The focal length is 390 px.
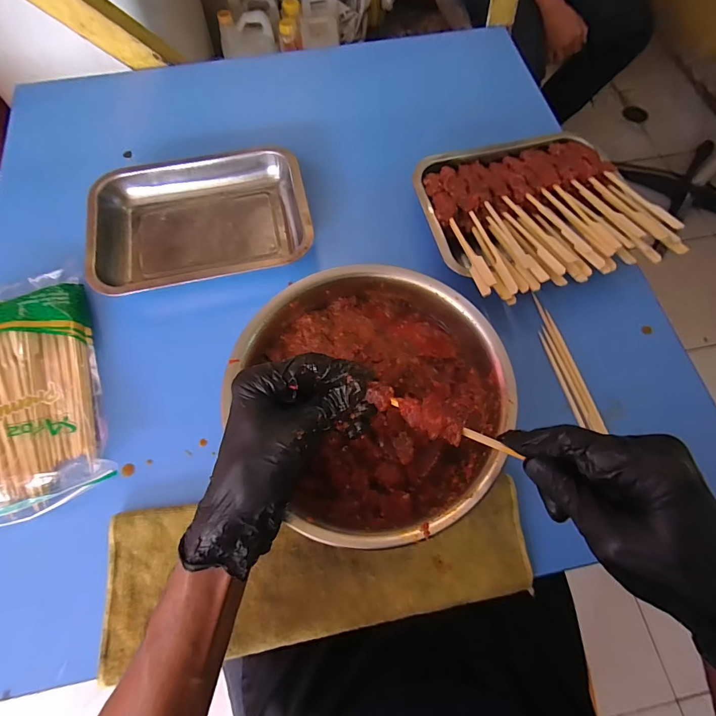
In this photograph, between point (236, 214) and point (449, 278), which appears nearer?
point (449, 278)

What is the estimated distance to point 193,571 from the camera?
0.24 meters

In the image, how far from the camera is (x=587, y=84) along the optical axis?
1178 millimetres

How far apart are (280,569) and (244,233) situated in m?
0.39

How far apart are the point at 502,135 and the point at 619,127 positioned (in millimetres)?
1512

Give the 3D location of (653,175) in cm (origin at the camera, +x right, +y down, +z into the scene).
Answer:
(108.6, -67.0, 144.4)

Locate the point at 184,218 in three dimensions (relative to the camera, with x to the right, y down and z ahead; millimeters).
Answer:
(-230, -185, 522)

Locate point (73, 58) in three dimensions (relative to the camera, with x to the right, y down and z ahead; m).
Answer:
(-0.665, -0.700, 0.918)

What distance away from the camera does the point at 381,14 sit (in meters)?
1.66

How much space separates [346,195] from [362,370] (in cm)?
35.0

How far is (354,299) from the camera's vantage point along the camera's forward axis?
0.39 metres

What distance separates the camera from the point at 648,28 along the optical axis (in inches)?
40.83

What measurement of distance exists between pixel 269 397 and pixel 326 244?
0.991 feet

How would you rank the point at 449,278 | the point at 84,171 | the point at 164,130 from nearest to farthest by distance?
the point at 449,278 < the point at 84,171 < the point at 164,130

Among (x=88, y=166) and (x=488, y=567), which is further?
(x=88, y=166)

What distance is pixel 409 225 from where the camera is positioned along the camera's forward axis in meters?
0.51

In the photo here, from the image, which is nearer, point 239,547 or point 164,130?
point 239,547

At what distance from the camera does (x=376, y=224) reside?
512mm

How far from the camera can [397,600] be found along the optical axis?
1.135 ft

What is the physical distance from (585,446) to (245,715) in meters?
0.51

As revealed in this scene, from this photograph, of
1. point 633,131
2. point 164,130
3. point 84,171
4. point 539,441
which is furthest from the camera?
point 633,131

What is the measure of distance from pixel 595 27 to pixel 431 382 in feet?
4.32

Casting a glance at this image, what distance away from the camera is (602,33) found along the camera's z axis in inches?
42.51
